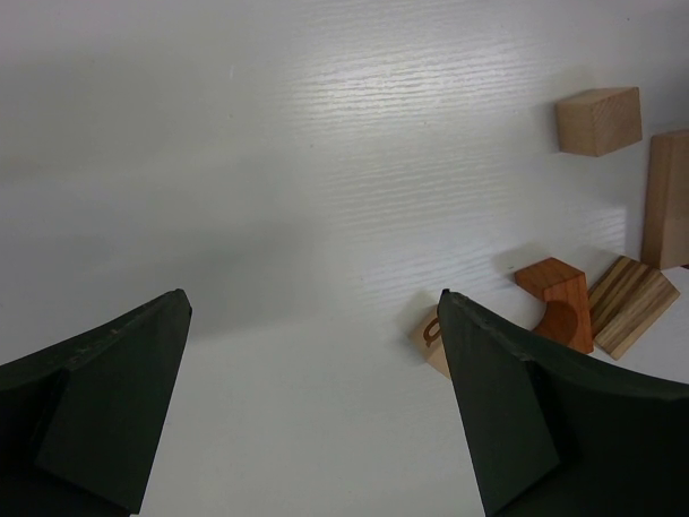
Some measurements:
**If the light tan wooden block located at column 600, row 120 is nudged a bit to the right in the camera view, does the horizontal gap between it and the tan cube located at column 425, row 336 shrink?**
No

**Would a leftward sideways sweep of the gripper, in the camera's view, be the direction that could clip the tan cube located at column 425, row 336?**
No

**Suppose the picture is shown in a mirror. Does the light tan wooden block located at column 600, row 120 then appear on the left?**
Yes

